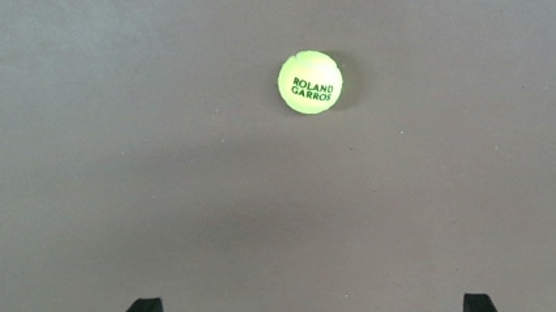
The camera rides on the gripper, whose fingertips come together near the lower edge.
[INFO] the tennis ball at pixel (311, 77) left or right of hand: Left.
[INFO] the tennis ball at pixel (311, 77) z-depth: 20 in.
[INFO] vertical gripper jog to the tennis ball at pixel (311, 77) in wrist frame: Up: 3 in.
